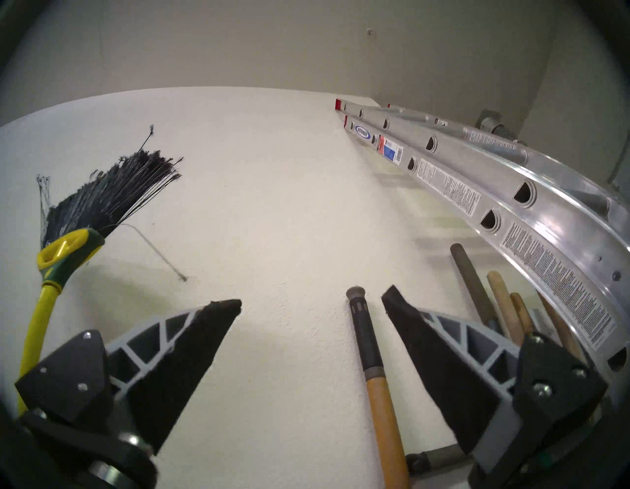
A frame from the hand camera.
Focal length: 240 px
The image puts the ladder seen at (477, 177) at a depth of 44.1 centimeters.
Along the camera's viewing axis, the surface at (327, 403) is 36.8 centimeters out.
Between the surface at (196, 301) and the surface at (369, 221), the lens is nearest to the surface at (196, 301).
